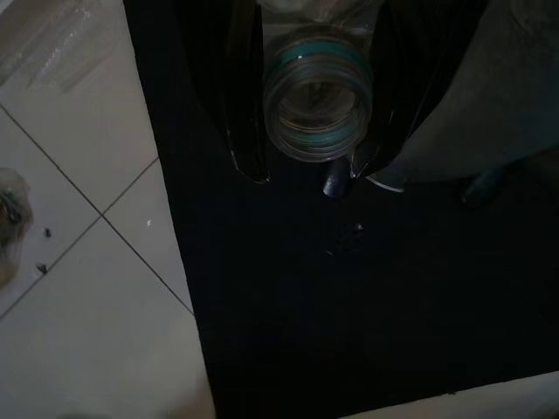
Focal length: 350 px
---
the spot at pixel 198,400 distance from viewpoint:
696 millimeters.
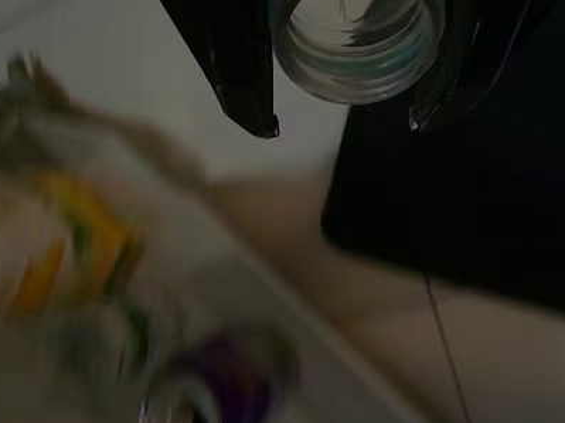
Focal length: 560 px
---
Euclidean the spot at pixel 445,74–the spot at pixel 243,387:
272 millimeters.
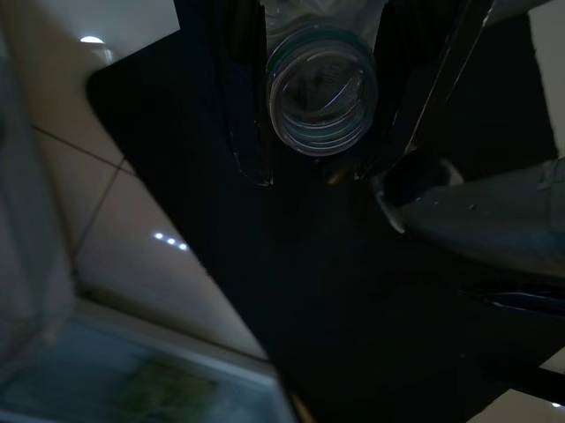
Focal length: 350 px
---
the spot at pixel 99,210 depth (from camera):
721 millimeters.
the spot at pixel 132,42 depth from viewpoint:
645 millimeters.
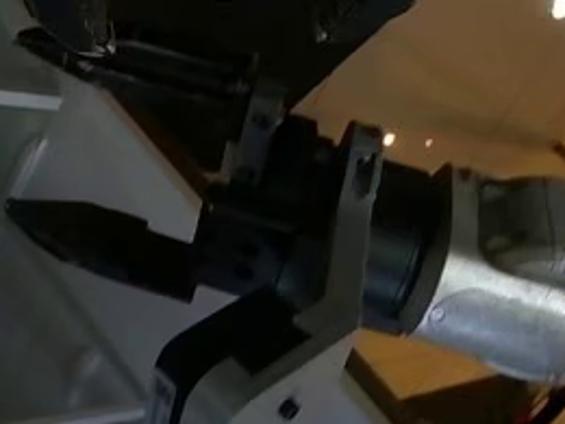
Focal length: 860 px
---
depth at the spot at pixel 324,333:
230 millimeters.
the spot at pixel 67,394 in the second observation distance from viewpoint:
344 millimeters.
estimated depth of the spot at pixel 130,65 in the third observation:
654 millimeters.
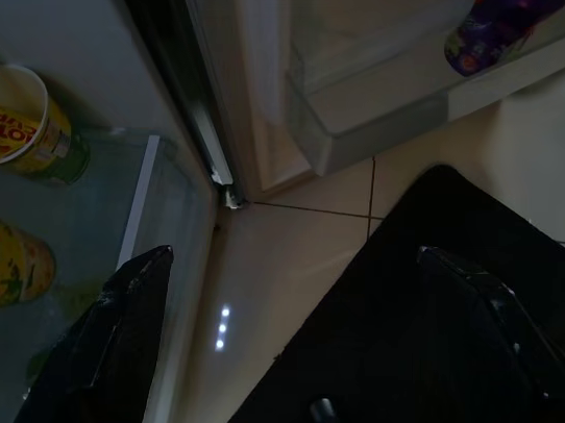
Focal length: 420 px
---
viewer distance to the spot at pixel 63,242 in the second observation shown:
352 millimeters.
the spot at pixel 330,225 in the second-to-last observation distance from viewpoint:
260 millimeters.
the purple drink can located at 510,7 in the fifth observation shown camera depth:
318 millimeters.
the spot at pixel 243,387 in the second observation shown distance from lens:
328 millimeters.
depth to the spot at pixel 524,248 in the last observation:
718 millimeters.
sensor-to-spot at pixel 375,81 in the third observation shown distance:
84 millimeters.
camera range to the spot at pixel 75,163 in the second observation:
425 millimeters.
